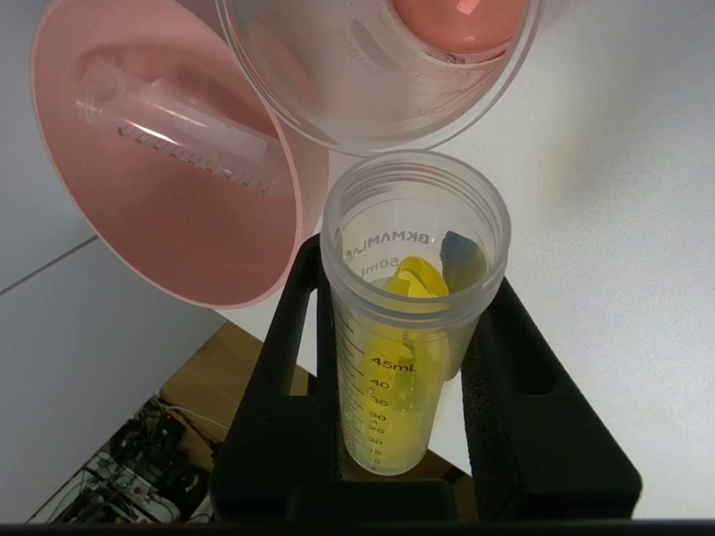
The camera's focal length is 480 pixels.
The estimated depth of pixel x=114, y=457 from the camera is 235.1 cm.
From the camera's viewpoint, the farther of pixel x=651, y=302 and the pink bowl @ x=179, y=246 is the pink bowl @ x=179, y=246.
Pixel x=138, y=253 lies at a distance from the pink bowl @ x=179, y=246 of about 2.2 cm.
The camera sees pixel x=138, y=253 at a depth of 26.3 cm.
Pixel x=80, y=323 appears at a camera distance of 46.2 cm.
From the lens, pixel x=9, y=86 is about 27.5 cm away.
